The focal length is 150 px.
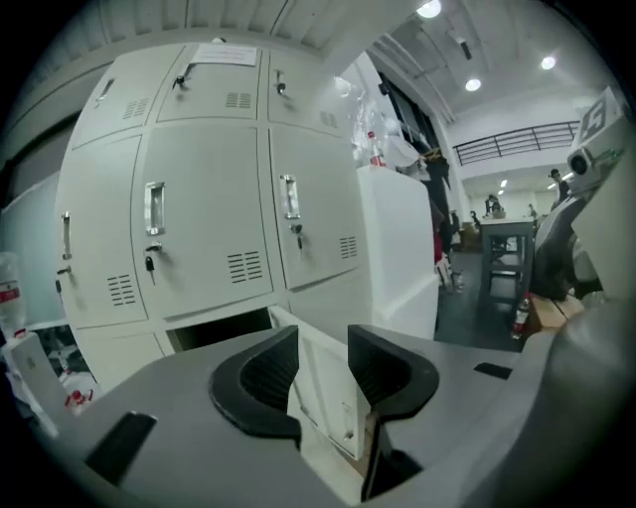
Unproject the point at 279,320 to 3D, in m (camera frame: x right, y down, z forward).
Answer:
(-0.087, 0.147, 0.300)

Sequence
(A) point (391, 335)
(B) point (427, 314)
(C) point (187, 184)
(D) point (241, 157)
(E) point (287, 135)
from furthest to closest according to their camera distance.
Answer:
1. (B) point (427, 314)
2. (E) point (287, 135)
3. (D) point (241, 157)
4. (C) point (187, 184)
5. (A) point (391, 335)

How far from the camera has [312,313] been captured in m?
0.385

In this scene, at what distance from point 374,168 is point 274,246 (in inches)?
15.72

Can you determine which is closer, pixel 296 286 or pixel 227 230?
pixel 227 230

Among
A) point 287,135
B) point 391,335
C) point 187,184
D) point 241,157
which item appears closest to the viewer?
point 391,335

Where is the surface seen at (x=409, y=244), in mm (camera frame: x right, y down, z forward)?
(360, -33, 552)

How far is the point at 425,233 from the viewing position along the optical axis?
2.101 feet

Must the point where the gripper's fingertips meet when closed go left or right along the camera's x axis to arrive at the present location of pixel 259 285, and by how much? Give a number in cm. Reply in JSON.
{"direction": "left", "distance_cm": 14.1}

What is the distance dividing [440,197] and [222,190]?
1469 millimetres

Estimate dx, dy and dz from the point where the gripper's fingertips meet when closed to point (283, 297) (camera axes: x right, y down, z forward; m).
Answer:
(-0.095, 0.053, 0.235)

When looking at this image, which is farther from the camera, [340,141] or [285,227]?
[340,141]

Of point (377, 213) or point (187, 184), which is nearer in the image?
point (187, 184)

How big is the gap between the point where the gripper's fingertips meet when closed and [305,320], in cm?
29.6

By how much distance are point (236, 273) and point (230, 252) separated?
4.5 cm

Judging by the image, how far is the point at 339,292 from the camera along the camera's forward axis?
0.429 meters

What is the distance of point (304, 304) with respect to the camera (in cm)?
37.3

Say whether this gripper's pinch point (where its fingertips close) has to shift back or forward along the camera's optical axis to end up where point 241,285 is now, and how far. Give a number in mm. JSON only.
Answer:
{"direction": "forward", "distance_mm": 185}

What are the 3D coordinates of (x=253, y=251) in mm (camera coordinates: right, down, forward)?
(-143, -3, 309)

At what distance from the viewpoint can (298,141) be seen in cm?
35.6

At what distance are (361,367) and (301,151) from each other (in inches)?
17.88

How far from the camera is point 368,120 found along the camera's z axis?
1.971 ft

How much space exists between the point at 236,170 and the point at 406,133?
3.117m

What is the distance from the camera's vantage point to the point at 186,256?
235 mm

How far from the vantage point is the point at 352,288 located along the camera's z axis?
0.455 m

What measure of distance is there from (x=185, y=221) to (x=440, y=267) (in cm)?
173.5

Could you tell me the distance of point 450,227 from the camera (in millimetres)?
1032
